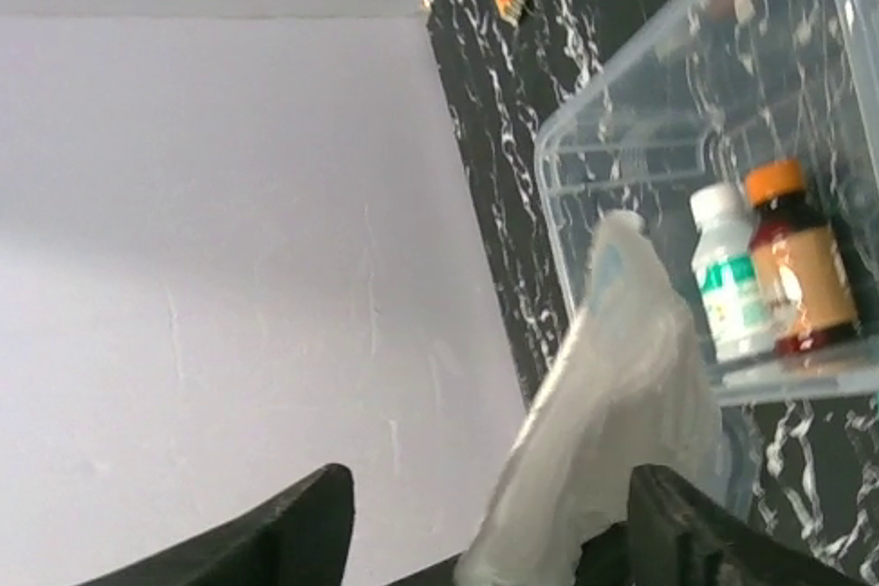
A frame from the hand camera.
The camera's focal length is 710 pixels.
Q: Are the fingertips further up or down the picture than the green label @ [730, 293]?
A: down
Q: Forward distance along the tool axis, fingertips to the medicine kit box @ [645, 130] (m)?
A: 0.301 m
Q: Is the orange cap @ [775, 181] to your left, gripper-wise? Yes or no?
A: no
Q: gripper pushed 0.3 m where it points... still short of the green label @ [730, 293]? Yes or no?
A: no
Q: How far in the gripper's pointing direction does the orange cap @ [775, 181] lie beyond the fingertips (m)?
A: 0.234 m
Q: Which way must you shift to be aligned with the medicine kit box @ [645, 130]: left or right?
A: right
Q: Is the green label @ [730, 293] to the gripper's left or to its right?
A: right
